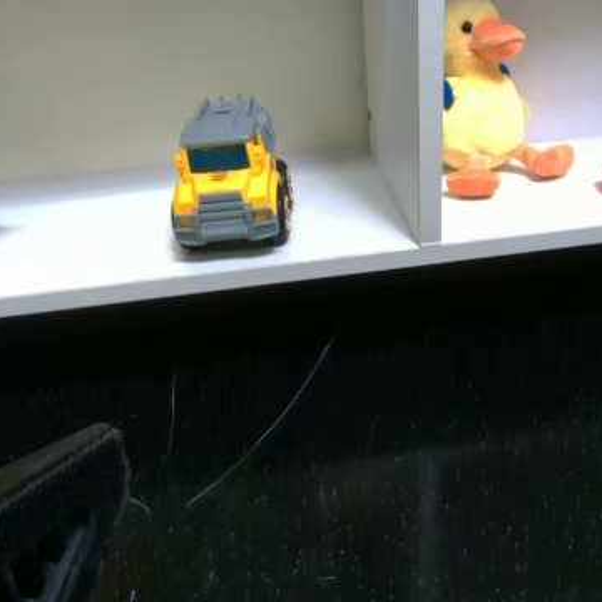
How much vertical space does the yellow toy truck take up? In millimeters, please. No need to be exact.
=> 65mm
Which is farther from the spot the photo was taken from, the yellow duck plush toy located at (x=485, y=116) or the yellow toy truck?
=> the yellow duck plush toy
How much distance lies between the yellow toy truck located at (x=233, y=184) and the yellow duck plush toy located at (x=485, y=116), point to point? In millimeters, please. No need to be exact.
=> 171mm
